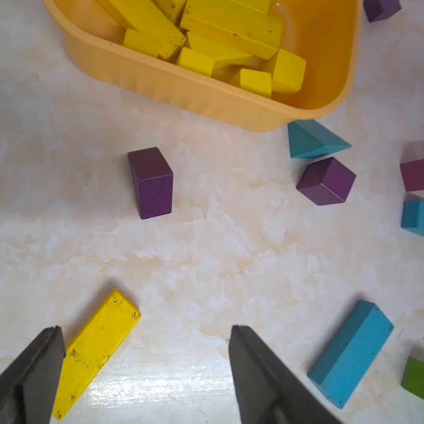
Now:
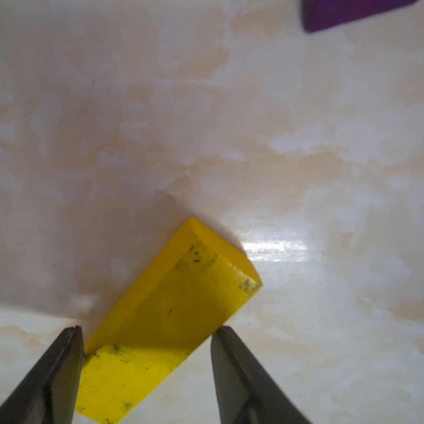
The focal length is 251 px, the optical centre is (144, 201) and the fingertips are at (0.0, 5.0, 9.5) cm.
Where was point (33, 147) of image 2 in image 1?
[43, 255]
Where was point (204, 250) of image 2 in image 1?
[118, 297]
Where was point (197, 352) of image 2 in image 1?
[113, 356]
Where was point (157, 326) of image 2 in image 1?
[95, 336]
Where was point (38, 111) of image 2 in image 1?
[49, 241]
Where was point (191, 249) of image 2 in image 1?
[113, 296]
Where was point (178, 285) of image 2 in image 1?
[107, 313]
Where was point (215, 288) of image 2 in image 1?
[121, 315]
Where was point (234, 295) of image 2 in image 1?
[129, 319]
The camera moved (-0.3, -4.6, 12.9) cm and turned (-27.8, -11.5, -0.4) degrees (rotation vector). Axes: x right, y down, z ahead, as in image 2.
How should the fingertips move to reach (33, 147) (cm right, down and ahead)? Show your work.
In image 1: (43, 255)
Lens distortion: small
Corrected for the turn = (43, 255) rotated by (27.8, 11.5, 0.4) degrees = (98, 130)
Shift in x = 98 − 33 = 65 px
Pixels from centre = 98 − 144 = -46 px
Depth = (focal length × move right − pixels from centre × move ahead) ÷ shift = (251 × (-0.3) − (-46) × 12.9) ÷ 65 = (-75.3 − (-593.4)) ÷ 65 = 518.1 ÷ 65 = 8.0 cm
Right of the camera = (x − centre x) × depth ÷ focal length = (33 − 144) × 8.0 ÷ 251 = -3.5 cm
Down from the camera = (y − centre y) × depth ÷ focal length = (147 − 201) × 8.0 ÷ 251 = -1.7 cm
From the fingertips = (right, down, depth) − fingertips = (-3.5, -1.7, 8.0) − (0.0, 5.0, 9.5) = (-3.5, -6.7, -1.5) cm
Would the fingertips close on that exact spot? no
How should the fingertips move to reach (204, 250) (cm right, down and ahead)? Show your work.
In image 1: (118, 297)
Lens distortion: small, but non-square pixels can throw off triangulation
Depth ≈ 7.6 cm
Right of the camera = (x − centre x) × depth ÷ focal length = (204 − 144) × 7.6 ÷ 251 = 1.8 cm
Down from the camera = (y − centre y) × depth ÷ focal length = (250 − 201) × 7.6 ÷ 251 = 1.5 cm
From the fingertips = (right, down, depth) − fingertips = (1.8, 1.5, 7.6) − (0.0, 5.0, 9.5) = (1.8, -3.5, -1.9) cm
Would the fingertips close on that exact spot? no
